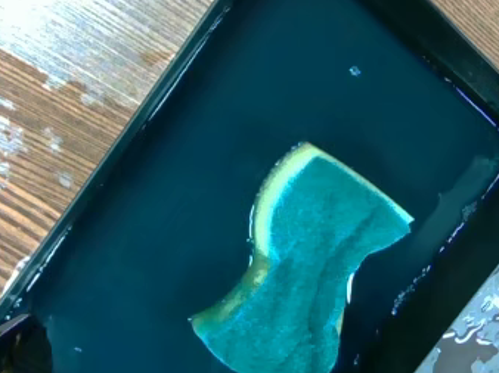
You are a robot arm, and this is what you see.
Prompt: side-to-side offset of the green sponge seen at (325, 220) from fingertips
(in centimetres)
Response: Roughly 1.8 cm right for the green sponge seen at (325, 220).

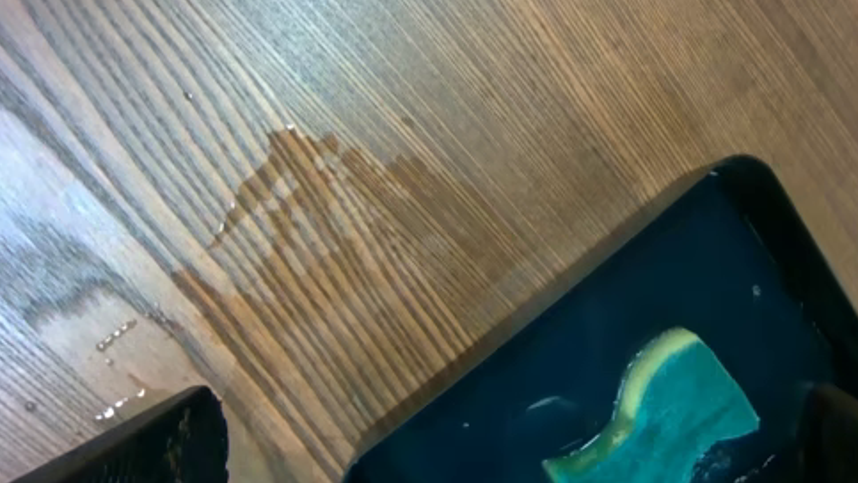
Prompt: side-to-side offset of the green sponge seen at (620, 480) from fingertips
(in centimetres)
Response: Roughly 5.6 cm right for the green sponge seen at (620, 480).

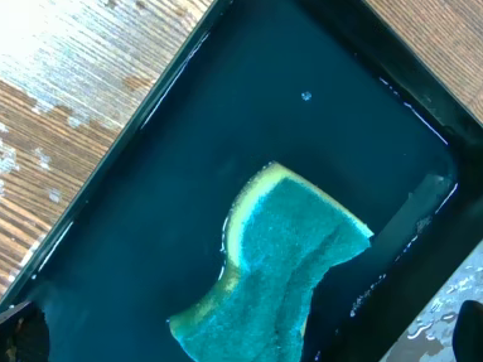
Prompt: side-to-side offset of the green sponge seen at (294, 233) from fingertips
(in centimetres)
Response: Roughly 2.2 cm right for the green sponge seen at (294, 233).

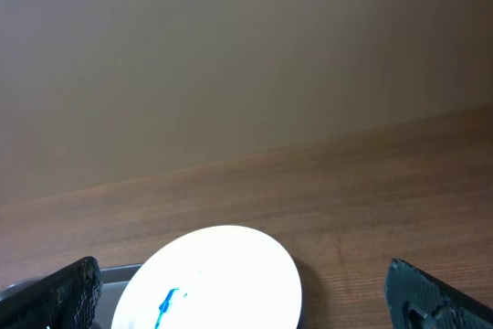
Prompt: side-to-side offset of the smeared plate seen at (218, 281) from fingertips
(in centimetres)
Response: Roughly 2.8 cm left for the smeared plate seen at (218, 281).

